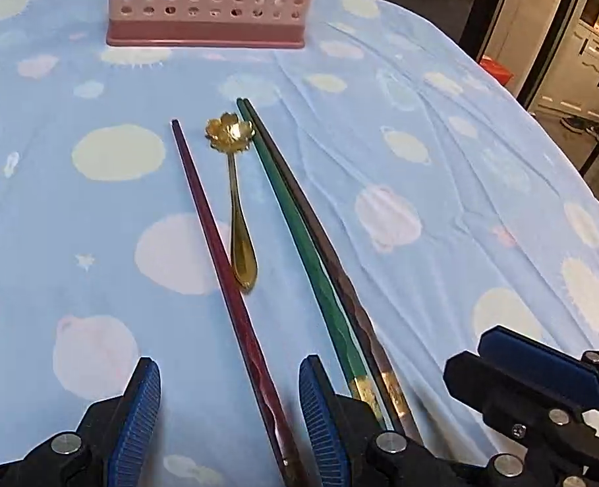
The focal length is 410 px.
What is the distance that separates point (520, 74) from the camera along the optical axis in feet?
6.317

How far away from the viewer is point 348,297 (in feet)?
0.593

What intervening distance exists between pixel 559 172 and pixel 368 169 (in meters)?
0.239

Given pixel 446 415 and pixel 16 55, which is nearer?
pixel 446 415

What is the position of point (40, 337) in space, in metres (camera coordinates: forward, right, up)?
(0.133, -0.101, -0.037)

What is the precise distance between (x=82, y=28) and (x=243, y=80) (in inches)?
7.35

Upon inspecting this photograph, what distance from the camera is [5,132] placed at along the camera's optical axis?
19.9 cm

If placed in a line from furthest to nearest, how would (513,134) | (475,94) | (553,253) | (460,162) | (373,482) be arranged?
1. (475,94)
2. (513,134)
3. (460,162)
4. (553,253)
5. (373,482)

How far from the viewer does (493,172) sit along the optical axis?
0.960 feet

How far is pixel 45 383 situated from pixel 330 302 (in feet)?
0.401

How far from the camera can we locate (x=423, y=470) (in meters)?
0.070

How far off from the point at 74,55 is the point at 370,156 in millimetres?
249

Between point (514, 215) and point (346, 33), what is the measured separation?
27.4 cm

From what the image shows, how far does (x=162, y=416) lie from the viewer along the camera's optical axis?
0.424 feet

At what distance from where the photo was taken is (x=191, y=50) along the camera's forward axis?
1.000ft

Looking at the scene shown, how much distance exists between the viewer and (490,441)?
0.153 metres

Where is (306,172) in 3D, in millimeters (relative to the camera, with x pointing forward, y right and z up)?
(231, 4, 41)

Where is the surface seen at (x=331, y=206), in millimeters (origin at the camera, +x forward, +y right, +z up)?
(218, 17, 20)

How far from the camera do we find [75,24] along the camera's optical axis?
315 millimetres

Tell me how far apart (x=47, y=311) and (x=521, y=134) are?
42.4 centimetres

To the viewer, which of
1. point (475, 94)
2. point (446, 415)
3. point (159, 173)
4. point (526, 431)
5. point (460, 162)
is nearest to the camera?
point (526, 431)

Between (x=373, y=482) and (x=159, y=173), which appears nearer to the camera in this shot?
(x=373, y=482)

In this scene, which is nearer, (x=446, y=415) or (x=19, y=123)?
(x=446, y=415)
